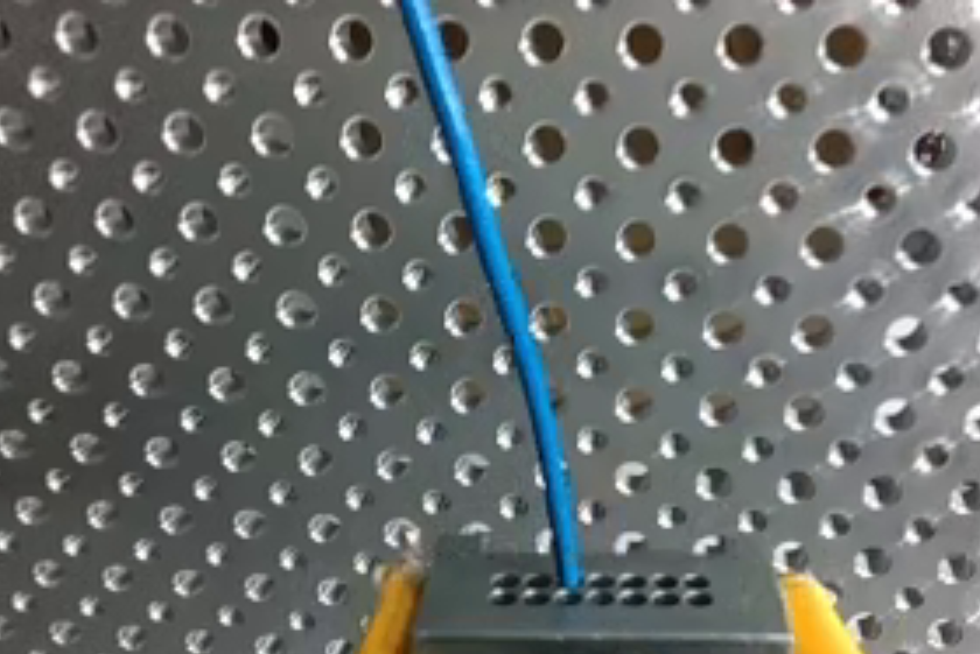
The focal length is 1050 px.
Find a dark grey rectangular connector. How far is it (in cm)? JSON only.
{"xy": [652, 641], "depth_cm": 11.2}
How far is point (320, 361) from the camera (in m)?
0.254
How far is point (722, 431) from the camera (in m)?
0.251
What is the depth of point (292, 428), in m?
0.263
